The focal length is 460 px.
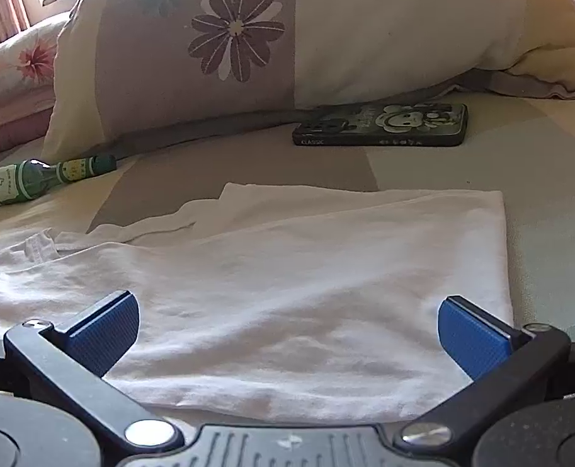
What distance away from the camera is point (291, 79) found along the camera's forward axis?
459 millimetres

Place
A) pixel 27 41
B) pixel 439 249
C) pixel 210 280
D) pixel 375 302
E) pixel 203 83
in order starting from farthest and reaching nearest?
pixel 27 41, pixel 203 83, pixel 210 280, pixel 439 249, pixel 375 302

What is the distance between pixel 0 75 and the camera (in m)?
0.695

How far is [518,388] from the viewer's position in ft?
0.223

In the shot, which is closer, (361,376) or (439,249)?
(361,376)

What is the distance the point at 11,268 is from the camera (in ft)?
1.145

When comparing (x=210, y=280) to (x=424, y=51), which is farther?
(x=424, y=51)

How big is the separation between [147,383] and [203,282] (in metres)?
0.078

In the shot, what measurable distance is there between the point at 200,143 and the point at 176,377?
1.157ft

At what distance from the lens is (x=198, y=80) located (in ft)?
1.560

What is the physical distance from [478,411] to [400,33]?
0.430 metres

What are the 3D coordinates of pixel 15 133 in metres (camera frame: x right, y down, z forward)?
(-0.527, -0.182, 0.783)

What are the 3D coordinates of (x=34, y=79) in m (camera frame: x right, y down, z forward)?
(-0.442, -0.258, 0.701)

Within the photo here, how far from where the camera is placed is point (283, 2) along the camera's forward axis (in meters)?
0.439

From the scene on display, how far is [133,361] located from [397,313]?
125 millimetres

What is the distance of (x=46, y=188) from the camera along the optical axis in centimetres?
51.2

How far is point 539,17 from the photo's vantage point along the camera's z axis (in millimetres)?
386

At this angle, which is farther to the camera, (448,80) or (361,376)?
(448,80)

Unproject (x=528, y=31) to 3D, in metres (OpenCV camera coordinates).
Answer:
(0.241, -0.195, 0.392)

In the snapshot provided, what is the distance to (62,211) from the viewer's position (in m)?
0.436

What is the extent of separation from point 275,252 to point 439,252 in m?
0.094

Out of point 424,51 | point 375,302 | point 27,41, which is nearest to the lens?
point 375,302

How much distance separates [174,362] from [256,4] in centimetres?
37.9
